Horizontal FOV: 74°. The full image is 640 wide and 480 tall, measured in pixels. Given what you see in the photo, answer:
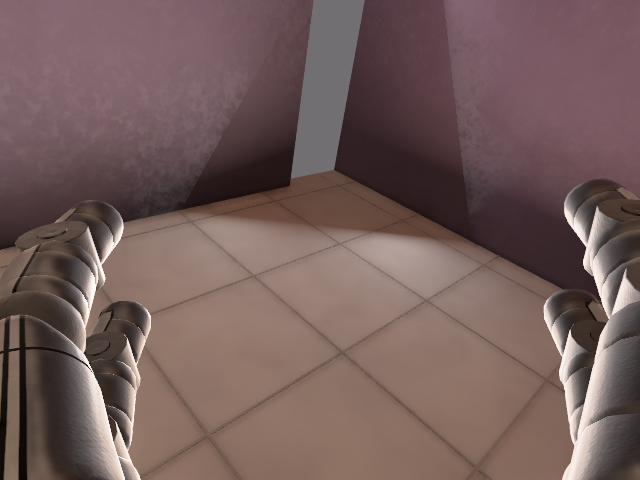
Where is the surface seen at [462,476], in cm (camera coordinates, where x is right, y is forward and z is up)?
(44.1, 131.3, -73.2)

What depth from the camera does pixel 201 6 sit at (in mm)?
2021

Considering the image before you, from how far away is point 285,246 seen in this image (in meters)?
2.309

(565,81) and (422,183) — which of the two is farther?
(422,183)

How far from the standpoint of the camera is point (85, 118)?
1.901 meters

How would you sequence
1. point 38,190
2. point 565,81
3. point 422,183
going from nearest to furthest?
point 38,190, point 565,81, point 422,183

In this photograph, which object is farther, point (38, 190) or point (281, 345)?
point (38, 190)

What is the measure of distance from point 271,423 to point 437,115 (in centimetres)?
208.2

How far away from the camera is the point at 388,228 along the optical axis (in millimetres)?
2684

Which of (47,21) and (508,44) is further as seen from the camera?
(508,44)

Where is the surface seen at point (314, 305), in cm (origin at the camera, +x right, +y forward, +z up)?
(-2.5, 191.4, -29.6)

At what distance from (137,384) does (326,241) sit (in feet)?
7.536

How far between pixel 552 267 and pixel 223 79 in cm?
209.1

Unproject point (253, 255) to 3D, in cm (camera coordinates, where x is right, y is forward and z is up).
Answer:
(-34.3, 218.5, -8.0)

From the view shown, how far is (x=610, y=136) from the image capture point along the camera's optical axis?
6.677 feet

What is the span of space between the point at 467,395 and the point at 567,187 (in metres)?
1.300

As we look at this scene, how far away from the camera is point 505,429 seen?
1.485 metres

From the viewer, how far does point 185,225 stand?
2.336 meters

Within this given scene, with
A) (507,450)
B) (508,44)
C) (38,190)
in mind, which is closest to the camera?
(507,450)

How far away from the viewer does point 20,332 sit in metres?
0.067

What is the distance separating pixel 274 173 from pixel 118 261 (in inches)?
47.93

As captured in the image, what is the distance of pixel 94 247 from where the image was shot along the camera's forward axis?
0.111 meters

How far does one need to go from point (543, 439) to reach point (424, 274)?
0.976 metres
